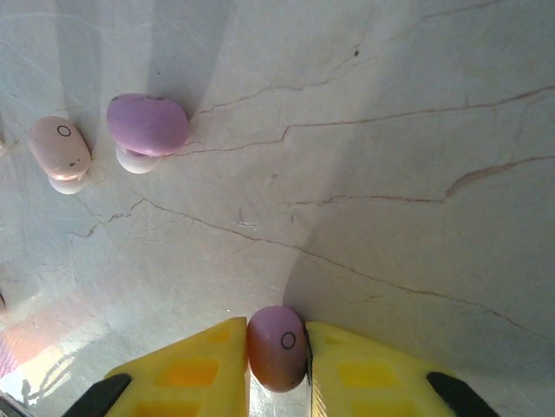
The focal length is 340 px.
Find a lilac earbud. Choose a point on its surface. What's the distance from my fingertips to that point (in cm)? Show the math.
Where the fingertips would meet: pixel (278, 338), depth ≈ 9.3 cm
Lilac earbud: pixel (278, 346), depth ≈ 8.2 cm
Forward = object depth - fingertip depth = 8.2 - 9.3 = -1.1 cm
Right of the fingertips ≈ 0.0 cm
Down from the fingertips ≈ -0.2 cm
Total distance = √(forward² + right² + down²) = √((-1.1)² + 0.0² + (-0.2)²) = 1.1 cm
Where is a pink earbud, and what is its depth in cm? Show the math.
Position in the image: (59, 149)
Edges: (41, 166), (83, 140)
Apparent size = √((83 - 41)² + (166 - 140)²) = 49 px
True size ≈ 1.6 cm
Distance = focal length × true size / apparent size = 340 × 1.6 / 49 = 11.1 cm
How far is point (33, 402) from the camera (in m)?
0.372
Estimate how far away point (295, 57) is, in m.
0.067
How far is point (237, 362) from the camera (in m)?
0.068
